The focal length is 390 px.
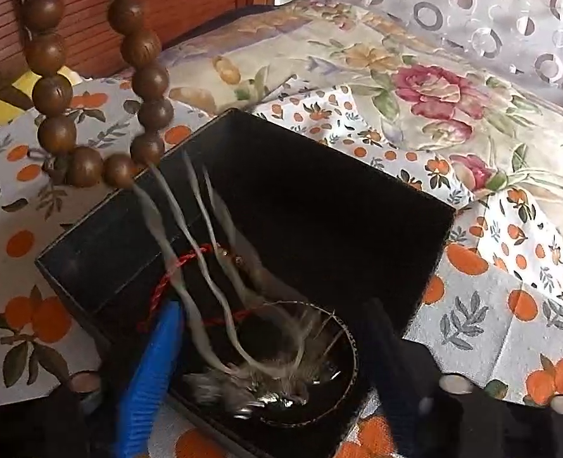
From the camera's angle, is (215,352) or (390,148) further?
(390,148)

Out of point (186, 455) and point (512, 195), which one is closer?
point (186, 455)

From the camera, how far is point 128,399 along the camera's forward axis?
71 mm

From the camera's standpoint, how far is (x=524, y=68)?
1499mm

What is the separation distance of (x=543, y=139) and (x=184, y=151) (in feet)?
3.173

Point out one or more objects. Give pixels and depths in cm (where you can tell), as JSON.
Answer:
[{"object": "silver hairpin", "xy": [281, 392], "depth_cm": 14.7}, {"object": "black box", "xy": [322, 195], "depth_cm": 19.1}, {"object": "red cord bracelet", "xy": [170, 284]}]

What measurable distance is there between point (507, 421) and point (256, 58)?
0.909 metres

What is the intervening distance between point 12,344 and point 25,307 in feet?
0.075

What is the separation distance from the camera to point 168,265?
0.609 feet

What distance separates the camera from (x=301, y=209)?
0.659 feet

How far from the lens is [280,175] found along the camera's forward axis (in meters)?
0.198

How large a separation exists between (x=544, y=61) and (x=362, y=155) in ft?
4.870

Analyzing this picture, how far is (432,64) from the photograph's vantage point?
3.318 feet

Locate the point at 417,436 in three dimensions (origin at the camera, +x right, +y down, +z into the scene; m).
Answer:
(0.027, 0.041, 0.067)

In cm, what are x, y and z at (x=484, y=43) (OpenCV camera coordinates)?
(99.8, -88.4, 155.4)

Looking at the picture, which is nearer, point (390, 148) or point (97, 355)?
point (97, 355)

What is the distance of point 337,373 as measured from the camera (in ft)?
0.512

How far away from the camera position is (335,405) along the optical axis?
0.146m
